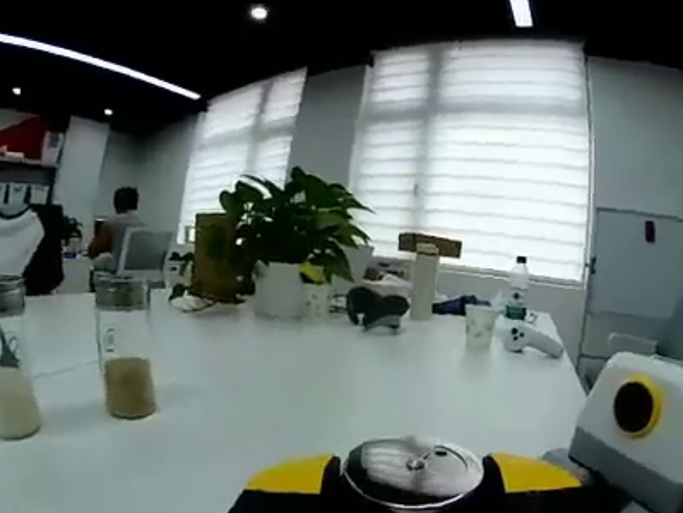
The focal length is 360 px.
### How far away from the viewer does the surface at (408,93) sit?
252 centimeters

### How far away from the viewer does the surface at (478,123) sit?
222 centimeters

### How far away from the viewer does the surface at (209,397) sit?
34 centimeters

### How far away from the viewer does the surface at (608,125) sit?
167 centimeters

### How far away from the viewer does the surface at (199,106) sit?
403 centimeters

